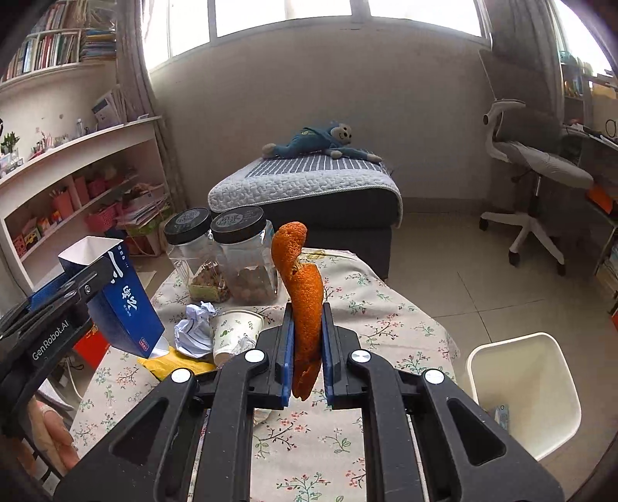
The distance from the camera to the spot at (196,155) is 46.5 in.
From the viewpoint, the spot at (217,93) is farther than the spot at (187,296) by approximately 20.8 in.
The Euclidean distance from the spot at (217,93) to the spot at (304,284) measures 51.7 in.
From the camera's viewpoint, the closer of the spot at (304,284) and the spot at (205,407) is the spot at (205,407).
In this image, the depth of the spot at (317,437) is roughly 8.7 in.
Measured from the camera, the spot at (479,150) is 39.0 in away.
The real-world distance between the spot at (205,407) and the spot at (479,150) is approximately 58.5 in.
